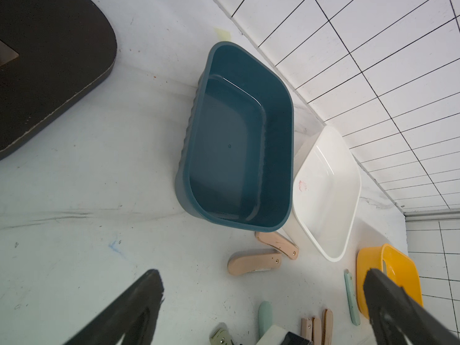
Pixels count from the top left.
the blue storage box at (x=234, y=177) horizontal side vs hand: left
the blue storage box offset from the jaw tips along pointing direction: 22cm
